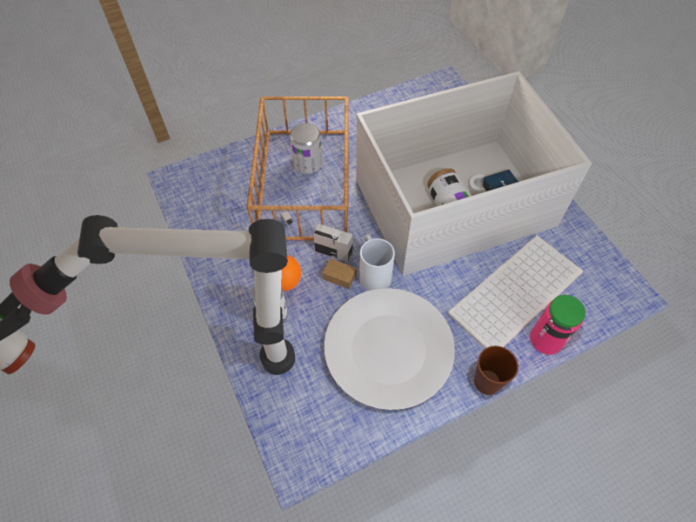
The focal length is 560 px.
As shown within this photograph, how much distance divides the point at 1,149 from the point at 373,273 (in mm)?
2114

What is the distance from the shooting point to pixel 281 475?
1022 millimetres

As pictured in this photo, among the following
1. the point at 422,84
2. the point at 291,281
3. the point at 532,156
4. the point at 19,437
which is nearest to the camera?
the point at 291,281

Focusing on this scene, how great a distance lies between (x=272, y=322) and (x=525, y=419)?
1.184m

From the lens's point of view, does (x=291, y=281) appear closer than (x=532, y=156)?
Yes

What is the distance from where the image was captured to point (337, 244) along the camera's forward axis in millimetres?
1217

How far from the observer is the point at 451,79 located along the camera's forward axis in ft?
5.227

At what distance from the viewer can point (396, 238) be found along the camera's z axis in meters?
1.205

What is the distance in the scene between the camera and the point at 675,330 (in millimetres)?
1976

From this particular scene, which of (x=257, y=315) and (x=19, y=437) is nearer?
(x=257, y=315)

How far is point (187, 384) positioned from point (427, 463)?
0.833 m

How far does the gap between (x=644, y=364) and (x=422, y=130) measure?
4.010 ft

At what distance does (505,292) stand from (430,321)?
0.596 feet

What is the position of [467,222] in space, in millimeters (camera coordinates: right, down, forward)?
(248, -80, 1151)

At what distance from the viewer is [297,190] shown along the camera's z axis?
4.527 ft

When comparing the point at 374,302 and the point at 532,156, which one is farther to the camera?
the point at 532,156

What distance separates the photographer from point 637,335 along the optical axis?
196.6 centimetres

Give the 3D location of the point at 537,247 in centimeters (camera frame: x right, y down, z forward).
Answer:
(43.1, -3.1, 126.6)

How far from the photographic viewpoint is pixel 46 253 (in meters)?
2.160

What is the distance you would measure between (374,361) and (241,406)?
0.279 m

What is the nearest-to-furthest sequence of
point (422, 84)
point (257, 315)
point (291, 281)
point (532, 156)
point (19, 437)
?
point (257, 315) < point (291, 281) < point (532, 156) < point (422, 84) < point (19, 437)

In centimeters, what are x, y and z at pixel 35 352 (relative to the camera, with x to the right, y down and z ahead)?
(-109.4, 32.1, 194.1)

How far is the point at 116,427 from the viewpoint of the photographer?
5.911 feet
